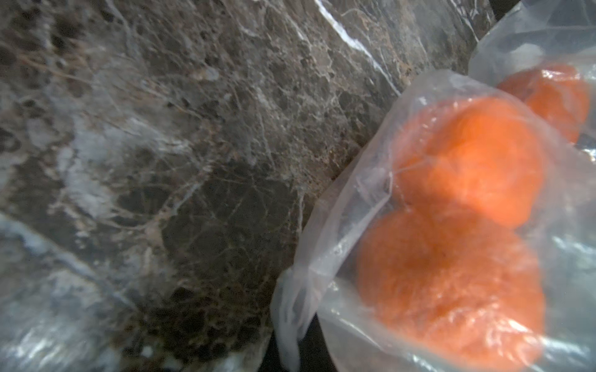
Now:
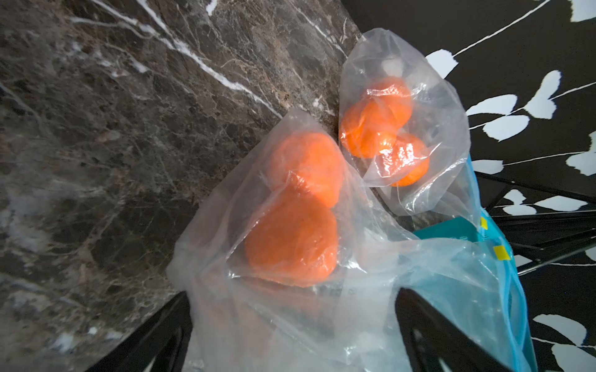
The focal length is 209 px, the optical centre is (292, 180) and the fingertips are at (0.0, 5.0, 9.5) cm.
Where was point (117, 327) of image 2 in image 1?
[177, 353]
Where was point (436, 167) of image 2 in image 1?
out of view
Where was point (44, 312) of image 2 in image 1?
[90, 309]
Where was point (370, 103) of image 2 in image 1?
[543, 90]
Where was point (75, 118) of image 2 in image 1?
[170, 41]
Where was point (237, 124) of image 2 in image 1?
[351, 93]
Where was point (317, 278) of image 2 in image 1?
[487, 367]
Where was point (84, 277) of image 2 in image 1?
[148, 268]
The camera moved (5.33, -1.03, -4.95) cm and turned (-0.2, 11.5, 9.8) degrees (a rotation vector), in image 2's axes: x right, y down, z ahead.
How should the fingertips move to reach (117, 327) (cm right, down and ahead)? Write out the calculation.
In image 1: (177, 353)
Lens distortion: small
With the camera's turn undone = (177, 353) rotated by (0.2, -11.5, -9.8) degrees = (153, 397)
Disparity in y = 397 - 327 = 70 px
Pixels from centre = 397 - 180 = 217 px
Depth = (focal length * move down - pixels from centre * move ahead) / disparity = (209 * (-1.03) - 217 * (-4.95)) / 70 = (-215.27 - (-1074.15)) / 70 = 858.88 / 70 = 12.3 cm
Right of the camera ~ -10.4 cm
Down from the camera ~ 8.2 cm
Offset = (right, down, depth) - fingertips = (-10.4, 8.2, 12.3) - (0.0, 5.0, 9.5) = (-10.4, 3.2, 2.8) cm
Between the fingers? no
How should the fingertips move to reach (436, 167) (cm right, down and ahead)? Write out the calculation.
In image 1: out of view, so can't triangulate
Depth by eye ~ 27.0 cm
Right of the camera = (x - centre x) * depth / focal length = (436 - 292) * 27.0 / 209 = 18.6 cm
Down from the camera = (y - centre y) * depth / focal length = (167 - 180) * 27.0 / 209 = -1.7 cm
Offset = (right, down, depth) - fingertips = (18.6, -1.7, 27.0) - (0.0, 5.0, 9.5) = (18.6, -6.7, 17.5) cm
Between the fingers? no
